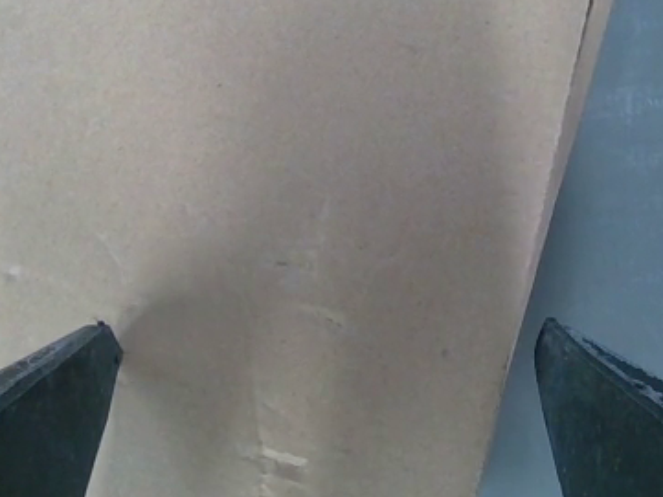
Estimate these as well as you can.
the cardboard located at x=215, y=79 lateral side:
left
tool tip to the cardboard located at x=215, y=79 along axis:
4.5 cm
